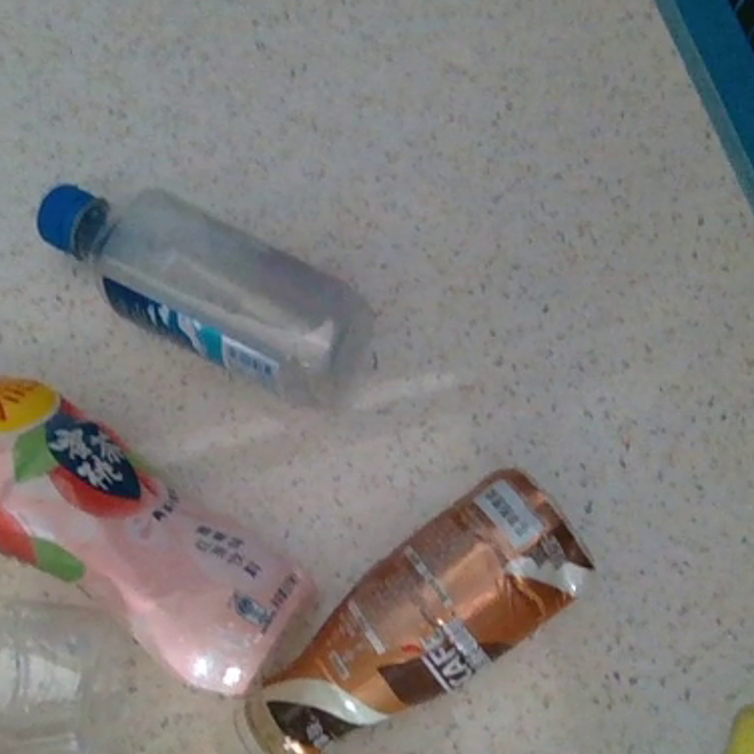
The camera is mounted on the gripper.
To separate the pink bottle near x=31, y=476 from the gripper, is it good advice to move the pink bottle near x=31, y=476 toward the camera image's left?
yes
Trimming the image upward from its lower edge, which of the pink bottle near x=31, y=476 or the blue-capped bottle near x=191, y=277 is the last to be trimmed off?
the blue-capped bottle
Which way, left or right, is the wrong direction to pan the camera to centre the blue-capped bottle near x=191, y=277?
right
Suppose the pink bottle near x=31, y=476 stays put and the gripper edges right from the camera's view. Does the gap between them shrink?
no
